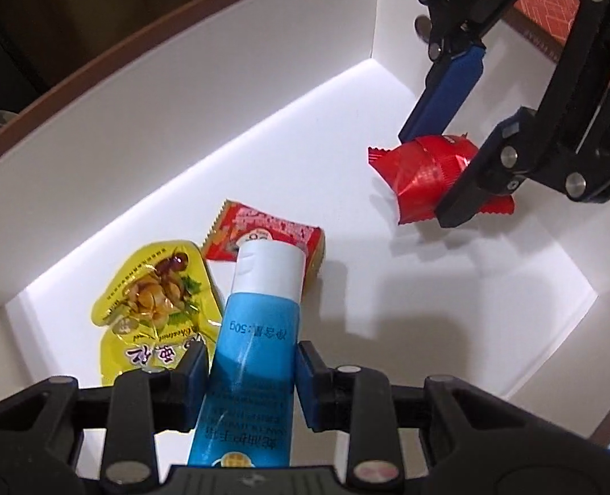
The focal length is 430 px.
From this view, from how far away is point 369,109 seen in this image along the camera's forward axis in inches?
11.25

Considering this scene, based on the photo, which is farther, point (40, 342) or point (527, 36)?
point (40, 342)

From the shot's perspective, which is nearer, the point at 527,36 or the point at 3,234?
the point at 527,36

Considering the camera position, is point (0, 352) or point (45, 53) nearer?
point (0, 352)

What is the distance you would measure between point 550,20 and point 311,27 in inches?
17.59

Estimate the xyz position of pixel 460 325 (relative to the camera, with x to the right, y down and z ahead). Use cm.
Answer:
(9.1, 4.5, 23.2)

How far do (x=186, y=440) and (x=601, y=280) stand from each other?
0.271m

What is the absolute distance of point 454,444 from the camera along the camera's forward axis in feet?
0.221

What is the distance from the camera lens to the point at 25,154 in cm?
16.9

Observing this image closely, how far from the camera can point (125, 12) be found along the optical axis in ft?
4.708

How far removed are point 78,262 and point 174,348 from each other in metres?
0.096

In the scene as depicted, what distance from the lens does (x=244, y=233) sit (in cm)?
24.1

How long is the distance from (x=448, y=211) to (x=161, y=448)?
193mm

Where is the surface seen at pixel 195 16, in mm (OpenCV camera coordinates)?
(-50, -111, 176)

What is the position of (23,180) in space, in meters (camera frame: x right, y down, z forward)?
(-0.142, -0.035, 0.179)

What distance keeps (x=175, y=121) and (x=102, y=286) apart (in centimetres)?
11.3

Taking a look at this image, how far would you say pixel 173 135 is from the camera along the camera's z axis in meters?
0.235

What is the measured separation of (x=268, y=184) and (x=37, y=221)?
5.70 inches

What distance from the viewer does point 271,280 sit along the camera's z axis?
15.7 centimetres

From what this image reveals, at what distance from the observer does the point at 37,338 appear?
0.233m

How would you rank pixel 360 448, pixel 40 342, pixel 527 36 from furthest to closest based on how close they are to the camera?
pixel 40 342, pixel 527 36, pixel 360 448

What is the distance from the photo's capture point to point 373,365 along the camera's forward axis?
0.745ft

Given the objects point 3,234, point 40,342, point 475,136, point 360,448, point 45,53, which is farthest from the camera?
point 45,53
